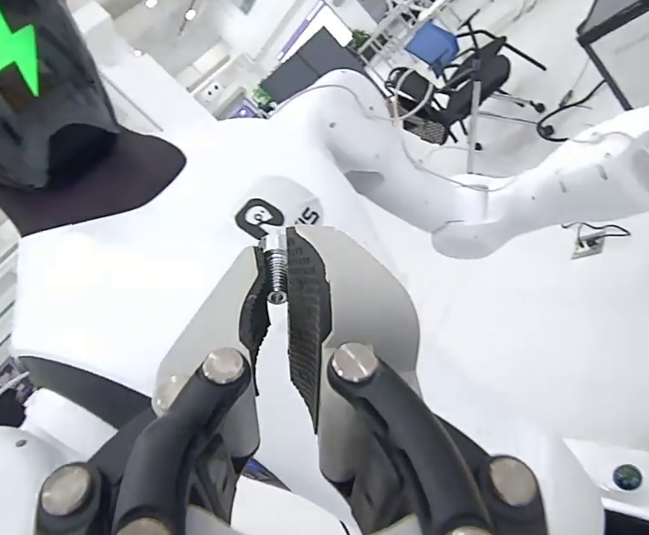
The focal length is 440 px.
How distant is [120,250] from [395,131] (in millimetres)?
339

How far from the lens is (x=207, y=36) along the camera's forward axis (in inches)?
210.45

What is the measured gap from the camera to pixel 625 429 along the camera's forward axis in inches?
45.63

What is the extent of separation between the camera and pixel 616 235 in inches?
65.21

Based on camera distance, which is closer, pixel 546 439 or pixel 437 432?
pixel 437 432

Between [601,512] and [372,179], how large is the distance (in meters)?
0.468

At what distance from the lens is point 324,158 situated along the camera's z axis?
0.379 metres

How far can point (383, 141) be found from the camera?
496mm

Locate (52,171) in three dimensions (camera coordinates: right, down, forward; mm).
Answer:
(-214, -75, 332)

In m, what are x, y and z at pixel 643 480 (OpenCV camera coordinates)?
(0.565, 0.381, 0.772)

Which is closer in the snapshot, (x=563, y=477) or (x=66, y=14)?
(x=66, y=14)

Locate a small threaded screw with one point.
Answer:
(274, 267)

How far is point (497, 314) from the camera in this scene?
189.9 centimetres

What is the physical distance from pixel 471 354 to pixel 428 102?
1.256 m

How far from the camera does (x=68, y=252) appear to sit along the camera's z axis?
0.309m

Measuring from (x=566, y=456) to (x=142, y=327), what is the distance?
456mm

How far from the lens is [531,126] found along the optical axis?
2475 mm

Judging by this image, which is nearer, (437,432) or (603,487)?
(437,432)
